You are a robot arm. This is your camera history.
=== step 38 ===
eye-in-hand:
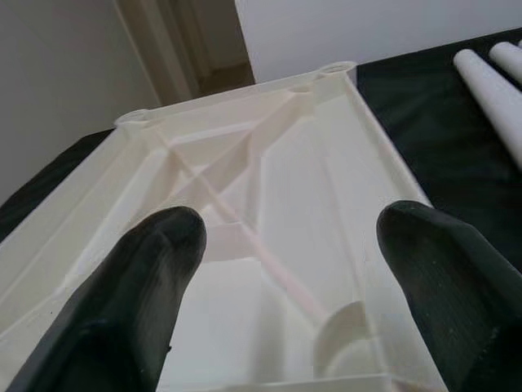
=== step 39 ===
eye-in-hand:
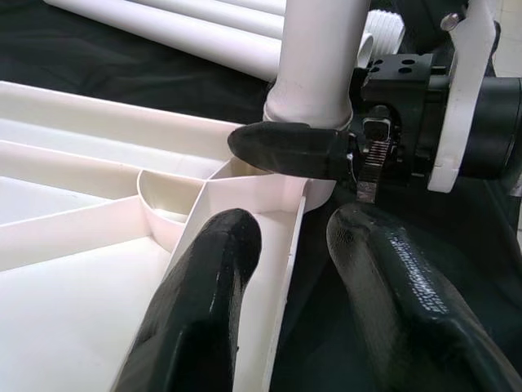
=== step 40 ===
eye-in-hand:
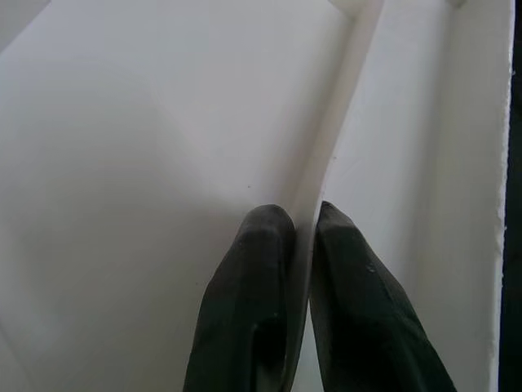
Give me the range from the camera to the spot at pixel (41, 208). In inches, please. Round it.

4 inches.

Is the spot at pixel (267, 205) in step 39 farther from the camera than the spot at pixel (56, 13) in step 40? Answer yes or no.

Yes.

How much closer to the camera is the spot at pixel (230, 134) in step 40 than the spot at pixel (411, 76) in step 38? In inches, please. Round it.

12 inches.

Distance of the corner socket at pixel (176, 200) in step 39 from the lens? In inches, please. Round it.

7 inches.

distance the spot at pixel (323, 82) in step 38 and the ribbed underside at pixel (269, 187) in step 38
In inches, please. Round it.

8 inches.

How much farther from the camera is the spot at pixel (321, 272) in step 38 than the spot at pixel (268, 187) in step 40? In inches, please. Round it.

2 inches.

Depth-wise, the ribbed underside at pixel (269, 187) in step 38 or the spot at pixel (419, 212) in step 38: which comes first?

The spot at pixel (419, 212) in step 38.

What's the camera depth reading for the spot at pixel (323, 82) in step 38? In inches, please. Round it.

16 inches.

